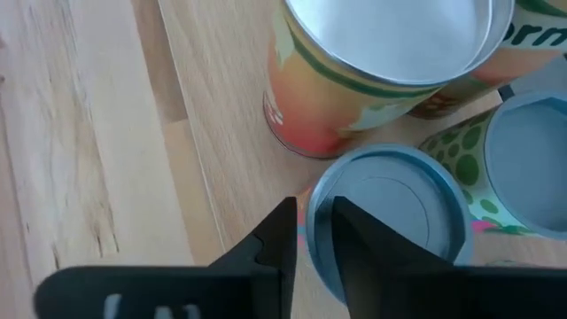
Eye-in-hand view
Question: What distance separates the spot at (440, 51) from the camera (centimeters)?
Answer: 8.0 centimeters.

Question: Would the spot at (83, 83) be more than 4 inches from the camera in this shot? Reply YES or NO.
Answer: YES.

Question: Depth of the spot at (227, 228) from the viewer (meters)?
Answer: Its depth is about 0.162 meters.

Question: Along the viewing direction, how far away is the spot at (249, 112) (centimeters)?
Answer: The spot at (249, 112) sits about 17.6 centimeters away.

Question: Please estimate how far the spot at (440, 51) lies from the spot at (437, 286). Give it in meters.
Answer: I'd say 0.066 meters.

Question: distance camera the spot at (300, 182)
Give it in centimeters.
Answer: The depth is 17.0 centimeters.

